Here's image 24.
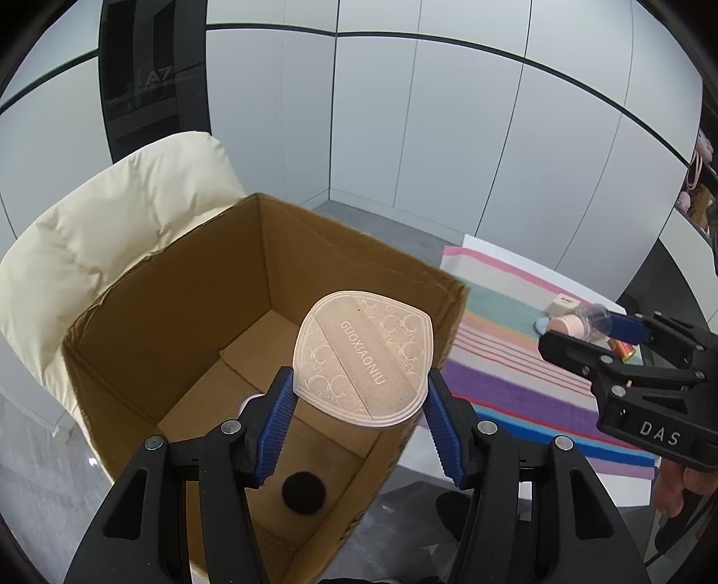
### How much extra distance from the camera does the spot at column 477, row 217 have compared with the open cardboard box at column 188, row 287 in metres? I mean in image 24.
approx. 0.945 m

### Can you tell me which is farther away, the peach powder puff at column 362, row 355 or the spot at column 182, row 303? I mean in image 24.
the spot at column 182, row 303

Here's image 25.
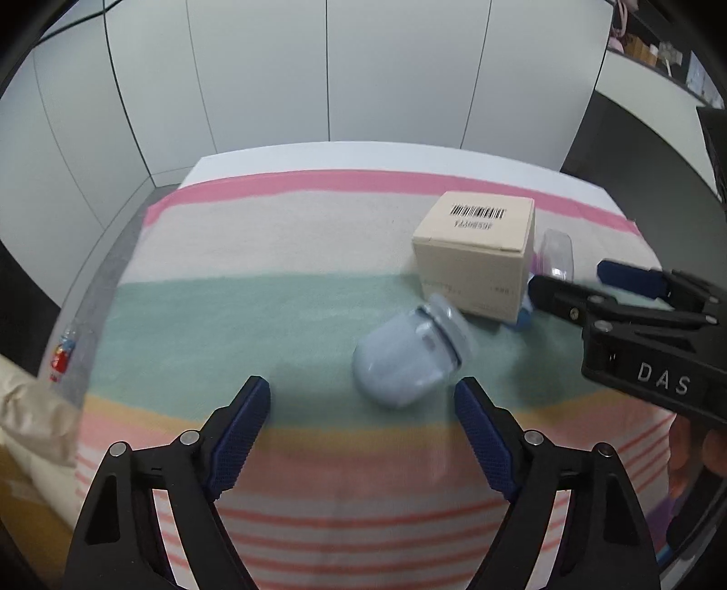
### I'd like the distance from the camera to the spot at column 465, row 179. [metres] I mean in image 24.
approx. 1.130 m

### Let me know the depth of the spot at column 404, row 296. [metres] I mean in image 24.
approx. 0.290 m

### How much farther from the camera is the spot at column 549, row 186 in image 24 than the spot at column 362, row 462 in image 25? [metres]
0.813 m

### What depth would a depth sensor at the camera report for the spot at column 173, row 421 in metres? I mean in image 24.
approx. 0.305 m

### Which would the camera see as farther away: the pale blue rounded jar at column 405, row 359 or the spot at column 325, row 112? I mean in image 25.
the spot at column 325, row 112

